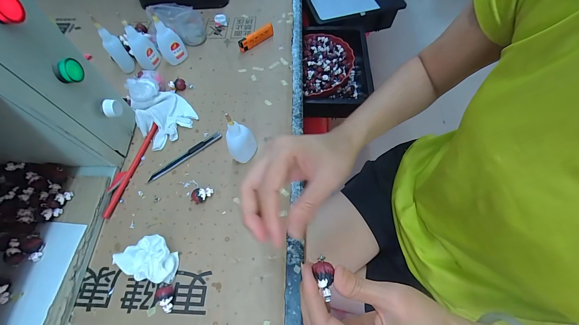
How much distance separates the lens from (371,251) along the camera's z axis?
0.44 meters

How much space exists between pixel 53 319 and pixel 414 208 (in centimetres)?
49.7

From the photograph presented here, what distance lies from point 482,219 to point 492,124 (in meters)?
0.10

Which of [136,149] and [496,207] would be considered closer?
[496,207]

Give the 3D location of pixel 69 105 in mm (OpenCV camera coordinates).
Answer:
(-276, -72, 314)

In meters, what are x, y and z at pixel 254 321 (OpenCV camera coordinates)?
(-0.042, 0.190, 0.299)

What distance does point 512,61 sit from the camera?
206mm

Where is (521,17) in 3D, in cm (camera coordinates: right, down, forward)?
(18.8, -11.7, 20.2)

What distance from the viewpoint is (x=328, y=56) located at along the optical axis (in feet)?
2.30

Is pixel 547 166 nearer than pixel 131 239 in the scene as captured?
Yes

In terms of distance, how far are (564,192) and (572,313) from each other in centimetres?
10.7

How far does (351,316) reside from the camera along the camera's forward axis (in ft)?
0.76

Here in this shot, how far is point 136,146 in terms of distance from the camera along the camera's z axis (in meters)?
0.42

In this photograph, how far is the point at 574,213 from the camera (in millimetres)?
182

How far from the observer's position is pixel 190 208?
0.37 m

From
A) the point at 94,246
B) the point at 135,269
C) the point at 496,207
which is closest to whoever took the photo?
the point at 496,207

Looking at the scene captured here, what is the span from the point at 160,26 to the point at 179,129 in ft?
0.66

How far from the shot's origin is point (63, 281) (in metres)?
0.32

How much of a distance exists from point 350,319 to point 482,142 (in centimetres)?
20.1

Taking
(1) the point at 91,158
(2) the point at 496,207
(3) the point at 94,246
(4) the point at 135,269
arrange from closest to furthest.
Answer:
1. (2) the point at 496,207
2. (4) the point at 135,269
3. (3) the point at 94,246
4. (1) the point at 91,158

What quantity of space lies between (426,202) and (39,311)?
1.652 feet

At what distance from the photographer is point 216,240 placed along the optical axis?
1.129 ft
